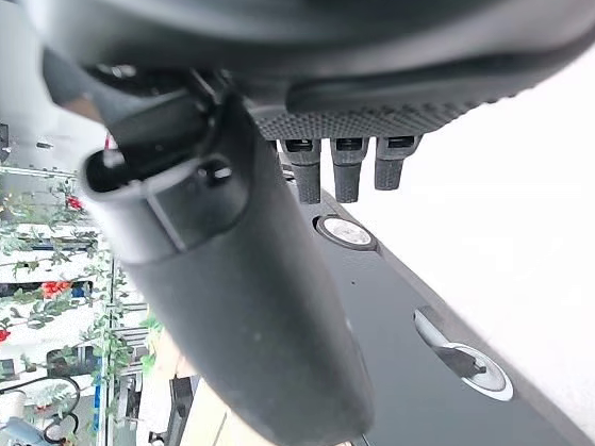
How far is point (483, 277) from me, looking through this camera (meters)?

about 0.651m

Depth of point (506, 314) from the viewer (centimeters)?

about 61.0cm

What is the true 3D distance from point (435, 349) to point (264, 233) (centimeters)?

about 64.6cm

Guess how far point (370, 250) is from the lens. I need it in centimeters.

about 91.0cm

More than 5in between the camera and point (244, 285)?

no

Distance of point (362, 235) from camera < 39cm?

no

